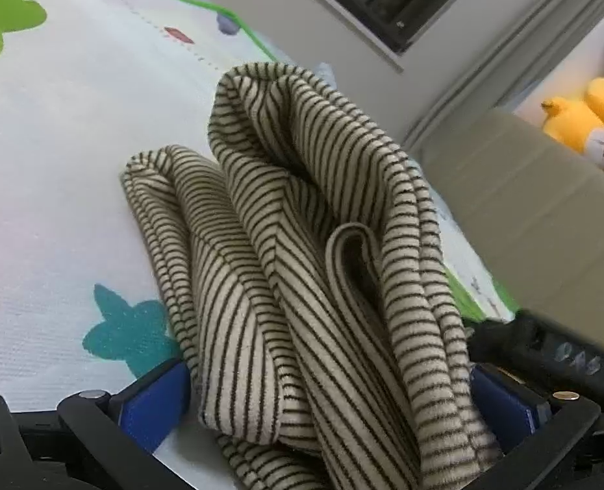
Operator: does the point at (x=113, y=185) sit further than 9 cm away from the lens
Answer yes or no.
Robot: Yes
Operator: how far apart the point at (x=443, y=97) and the point at (x=451, y=50)
Robot: 22.1 cm
Operator: What's the range from the camera to the point at (x=32, y=204)?
Robot: 15.0 cm
Operator: What's the distance to the point at (x=521, y=402) from the camera position?
Robot: 10.4 cm
Operator: how much deeper in the frame is the point at (x=207, y=83) than the point at (x=592, y=429)
Robot: 36.0 cm
